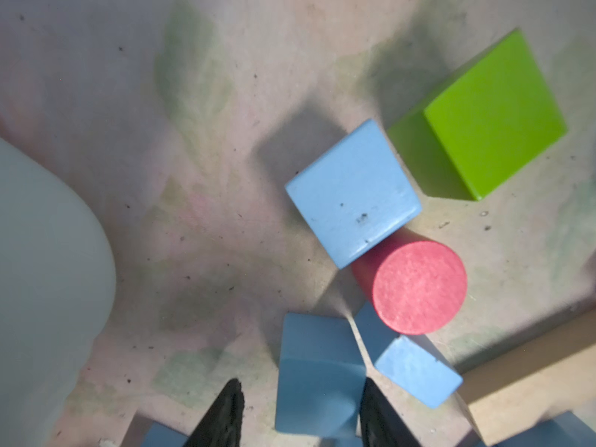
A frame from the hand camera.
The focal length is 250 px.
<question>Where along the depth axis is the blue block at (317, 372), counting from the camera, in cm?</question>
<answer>About 7.7 centimetres</answer>
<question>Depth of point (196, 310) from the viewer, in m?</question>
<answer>About 0.105 metres</answer>
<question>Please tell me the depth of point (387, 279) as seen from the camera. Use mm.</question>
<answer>About 75 millimetres</answer>
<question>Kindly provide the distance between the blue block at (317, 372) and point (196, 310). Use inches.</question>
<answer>About 2.3 inches</answer>
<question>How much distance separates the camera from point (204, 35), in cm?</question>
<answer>About 8.8 centimetres</answer>
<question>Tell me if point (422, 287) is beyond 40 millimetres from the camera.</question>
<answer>Yes</answer>
